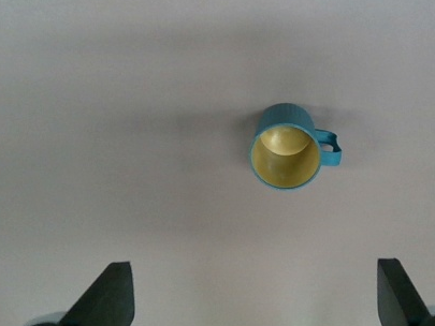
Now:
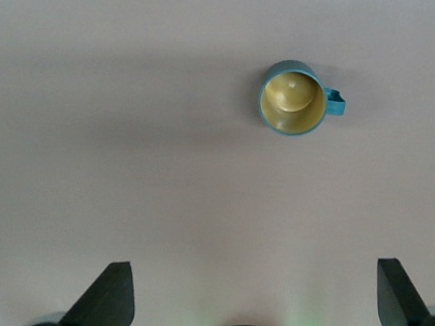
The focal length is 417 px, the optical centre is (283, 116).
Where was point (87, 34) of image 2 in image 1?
[74, 86]
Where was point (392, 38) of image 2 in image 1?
[389, 75]
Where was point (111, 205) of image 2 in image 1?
[110, 252]
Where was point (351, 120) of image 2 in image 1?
[351, 161]
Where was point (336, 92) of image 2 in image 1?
[333, 136]
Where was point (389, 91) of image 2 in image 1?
[389, 130]
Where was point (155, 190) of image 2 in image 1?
[153, 236]
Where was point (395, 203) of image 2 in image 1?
[401, 242]
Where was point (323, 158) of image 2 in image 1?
[323, 200]
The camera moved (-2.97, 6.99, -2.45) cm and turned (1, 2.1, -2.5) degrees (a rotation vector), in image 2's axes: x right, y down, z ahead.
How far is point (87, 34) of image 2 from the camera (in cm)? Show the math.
Same point in image 1: (74, 86)
Lens distortion: small
Corrected for the turn = (74, 86) rotated by (-1, -2.1, 2.5) degrees = (56, 83)
Disparity in y = 83 - 34 = 49 px
Pixels from centre = 83 - 116 = -33 px
Depth = (focal length · move down - pixels from centre · move ahead) / disparity = (417 · 6.99 - (-33) · (-2.45)) / 49 = (2914.83 - 80.85) / 49 = 2833.98 / 49 = 57.8 cm
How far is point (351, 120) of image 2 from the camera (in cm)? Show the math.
Same point in image 1: (351, 161)
Lens distortion: small
Corrected for the turn = (351, 161) rotated by (-1, -2.1, 2.5) degrees = (333, 171)
Disparity in y = 171 - 120 = 51 px
Pixels from centre = 171 - 116 = 55 px
Depth = (focal length · move down - pixels from centre · move ahead) / disparity = (417 · 6.99 - 55 · (-2.45)) / 51 = (2914.83 - (-134.75)) / 51 = 3049.58 / 51 = 59.8 cm
